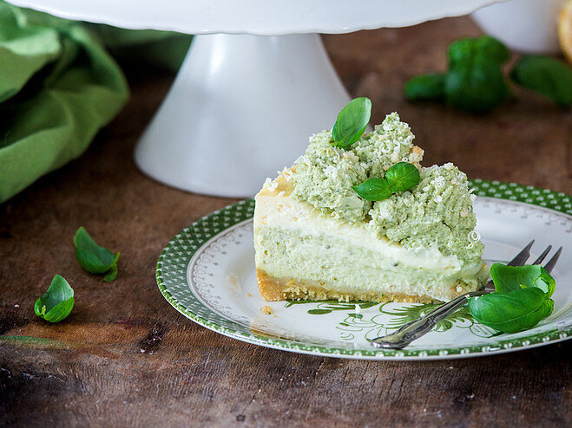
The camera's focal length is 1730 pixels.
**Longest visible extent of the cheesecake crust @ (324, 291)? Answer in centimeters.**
8.8 cm

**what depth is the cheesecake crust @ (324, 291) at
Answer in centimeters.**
75.3 cm

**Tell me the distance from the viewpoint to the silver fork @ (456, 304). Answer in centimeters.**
72.6 cm

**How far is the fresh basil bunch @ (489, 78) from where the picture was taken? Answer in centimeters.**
97.7 cm

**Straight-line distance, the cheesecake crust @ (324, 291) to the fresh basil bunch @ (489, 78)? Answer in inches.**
10.1 in

